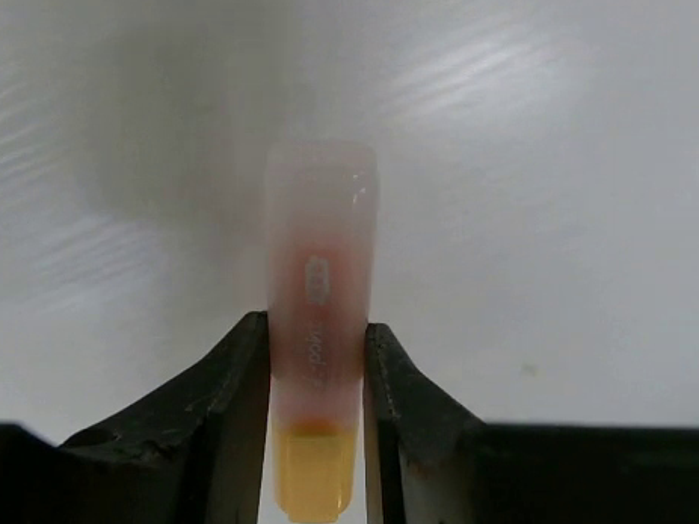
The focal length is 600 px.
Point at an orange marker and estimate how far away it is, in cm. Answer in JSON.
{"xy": [322, 183], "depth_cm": 13.0}
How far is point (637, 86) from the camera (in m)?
0.178
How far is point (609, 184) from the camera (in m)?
0.197
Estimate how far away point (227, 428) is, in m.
0.089
